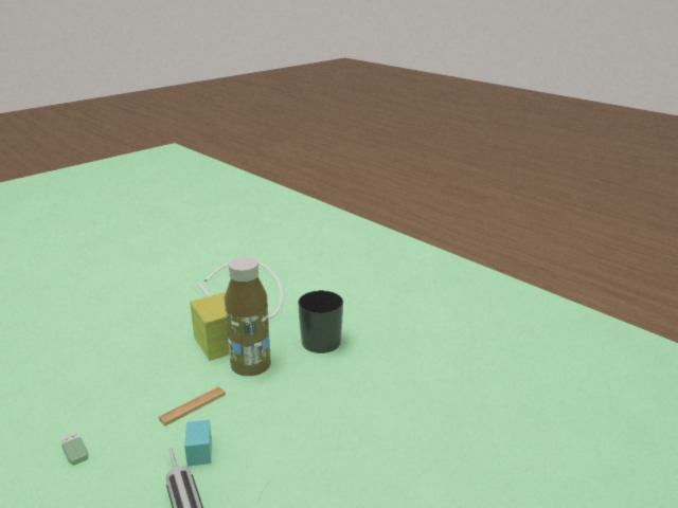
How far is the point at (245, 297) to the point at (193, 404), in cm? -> 11.8 centimetres.
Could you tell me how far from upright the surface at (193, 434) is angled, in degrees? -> 90°.
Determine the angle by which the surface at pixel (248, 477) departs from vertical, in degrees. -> 90°.
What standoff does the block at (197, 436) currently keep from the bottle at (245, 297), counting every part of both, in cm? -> 9.7 centimetres.
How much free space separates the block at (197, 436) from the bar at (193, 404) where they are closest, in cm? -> 3.3 centimetres.
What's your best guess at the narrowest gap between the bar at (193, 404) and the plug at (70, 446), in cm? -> 6.9 centimetres.
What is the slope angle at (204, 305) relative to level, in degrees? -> 0°.
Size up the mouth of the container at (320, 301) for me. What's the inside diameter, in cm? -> 4.9 centimetres.
